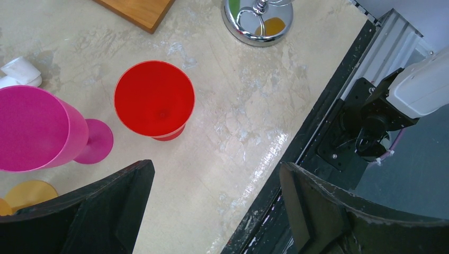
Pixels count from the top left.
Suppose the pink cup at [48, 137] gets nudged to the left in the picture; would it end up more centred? No
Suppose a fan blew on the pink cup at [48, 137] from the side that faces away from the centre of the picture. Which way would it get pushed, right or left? Right
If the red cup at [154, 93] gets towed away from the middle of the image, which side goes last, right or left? Right
